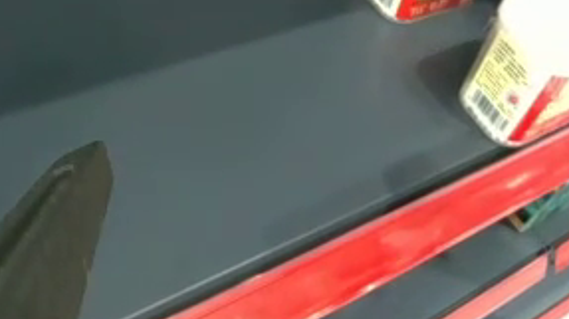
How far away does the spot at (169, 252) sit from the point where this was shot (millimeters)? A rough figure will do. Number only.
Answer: 315
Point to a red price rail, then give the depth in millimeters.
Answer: (338, 276), 336 mm
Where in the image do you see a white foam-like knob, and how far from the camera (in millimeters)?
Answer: not in view
